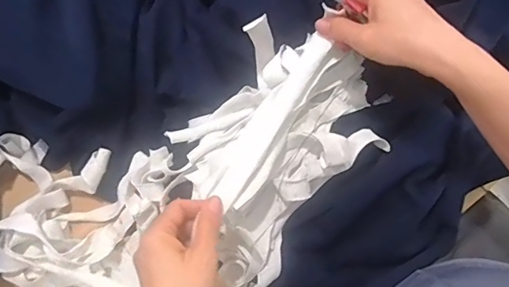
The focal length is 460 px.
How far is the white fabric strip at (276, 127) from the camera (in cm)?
43.3
